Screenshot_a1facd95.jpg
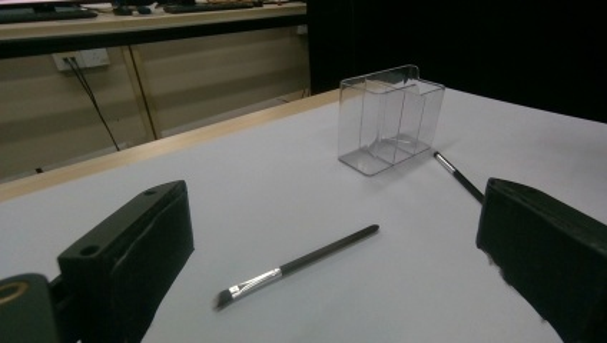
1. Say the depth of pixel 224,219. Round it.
Somewhere near 12 inches.
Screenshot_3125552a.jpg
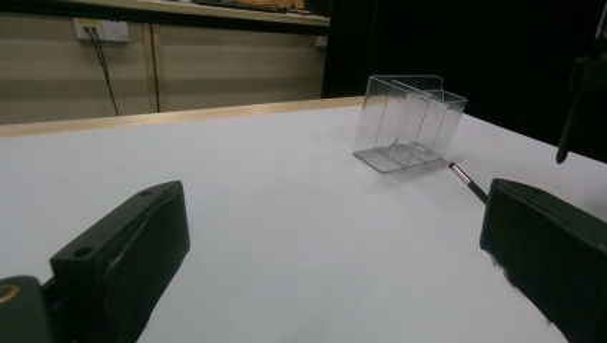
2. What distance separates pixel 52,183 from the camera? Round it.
That's 10 inches.
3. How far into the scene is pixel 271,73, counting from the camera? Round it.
67 inches, roughly.
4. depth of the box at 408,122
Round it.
The depth is 13 inches.
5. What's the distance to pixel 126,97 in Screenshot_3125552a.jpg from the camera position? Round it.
Roughly 52 inches from the viewpoint.
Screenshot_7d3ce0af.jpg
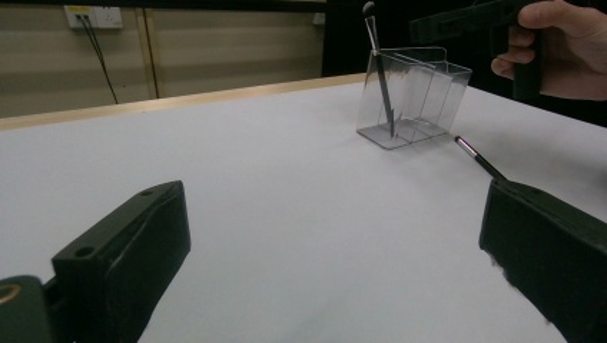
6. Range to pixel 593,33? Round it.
Roughly 11 inches.
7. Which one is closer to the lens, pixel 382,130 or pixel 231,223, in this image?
Pixel 231,223 is nearer.
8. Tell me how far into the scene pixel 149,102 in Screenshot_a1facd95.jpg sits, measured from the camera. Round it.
It's about 55 inches away.
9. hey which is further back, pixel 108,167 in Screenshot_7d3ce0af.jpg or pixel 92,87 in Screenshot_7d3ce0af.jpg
Pixel 92,87 in Screenshot_7d3ce0af.jpg sits farther back.
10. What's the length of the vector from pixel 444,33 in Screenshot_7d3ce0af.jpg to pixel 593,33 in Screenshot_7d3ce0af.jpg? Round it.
I'd say 5 inches.
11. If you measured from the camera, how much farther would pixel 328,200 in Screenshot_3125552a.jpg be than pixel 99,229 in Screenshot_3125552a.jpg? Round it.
Just about 9 inches.
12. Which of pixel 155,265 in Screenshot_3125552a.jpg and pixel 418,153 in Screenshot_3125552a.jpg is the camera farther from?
It's pixel 418,153 in Screenshot_3125552a.jpg.
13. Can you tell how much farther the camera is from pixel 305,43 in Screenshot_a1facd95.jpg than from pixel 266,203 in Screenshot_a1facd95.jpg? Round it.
Pixel 305,43 in Screenshot_a1facd95.jpg sits 59 inches further back.
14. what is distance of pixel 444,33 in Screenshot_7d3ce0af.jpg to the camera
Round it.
Its depth is about 12 inches.
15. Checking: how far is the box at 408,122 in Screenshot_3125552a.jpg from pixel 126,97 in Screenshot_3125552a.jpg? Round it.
My estimate is 53 inches.
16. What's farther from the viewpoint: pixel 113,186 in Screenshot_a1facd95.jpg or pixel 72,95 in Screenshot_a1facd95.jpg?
My answer is pixel 72,95 in Screenshot_a1facd95.jpg.
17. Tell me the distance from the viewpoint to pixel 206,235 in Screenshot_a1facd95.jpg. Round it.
That's 11 inches.
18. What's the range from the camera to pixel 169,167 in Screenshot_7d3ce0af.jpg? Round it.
It's roughly 11 inches from the lens.
